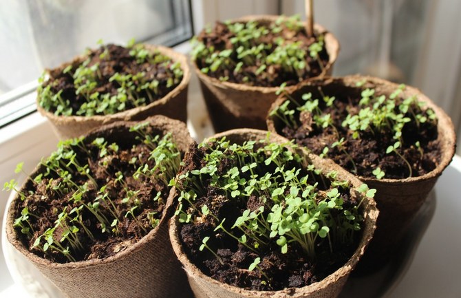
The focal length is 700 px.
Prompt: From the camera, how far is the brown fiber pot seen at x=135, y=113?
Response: about 13.1 in

